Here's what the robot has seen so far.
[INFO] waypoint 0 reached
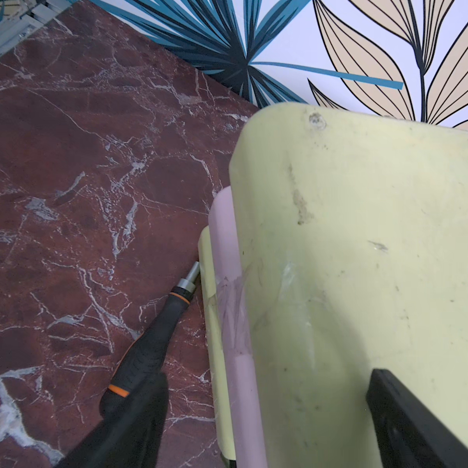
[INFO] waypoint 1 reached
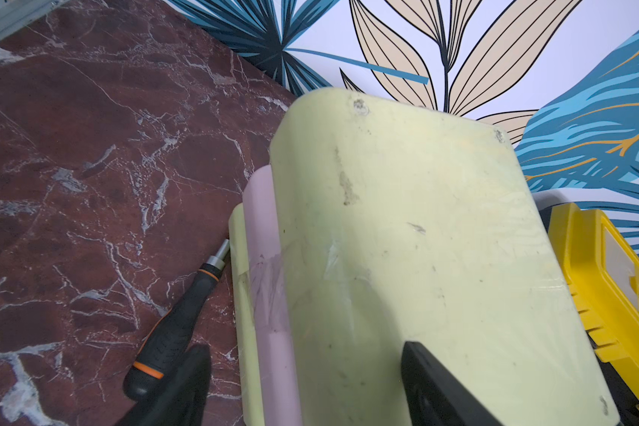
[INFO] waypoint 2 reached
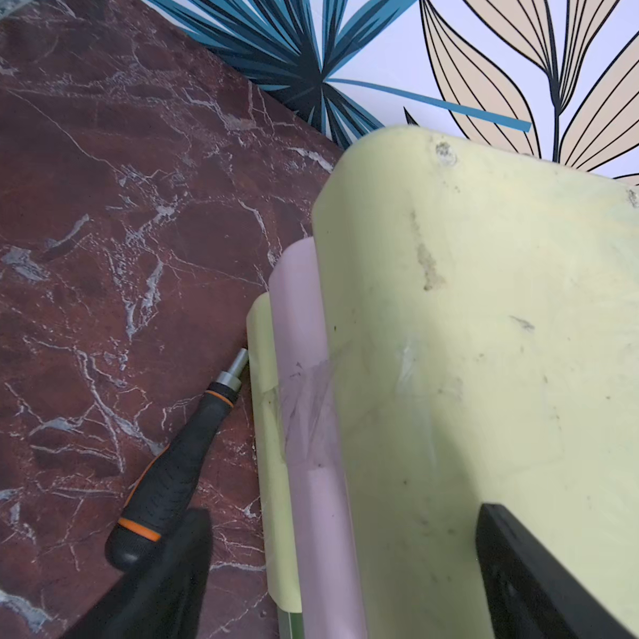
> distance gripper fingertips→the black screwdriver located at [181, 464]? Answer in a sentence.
I estimate 190 mm.
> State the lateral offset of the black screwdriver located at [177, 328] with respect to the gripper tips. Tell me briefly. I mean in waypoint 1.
Maybe 118 mm to the left.
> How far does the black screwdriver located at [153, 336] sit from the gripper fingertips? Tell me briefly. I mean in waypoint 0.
About 200 mm straight-line.
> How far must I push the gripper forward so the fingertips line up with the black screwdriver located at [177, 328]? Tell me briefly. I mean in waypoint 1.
103 mm ahead.
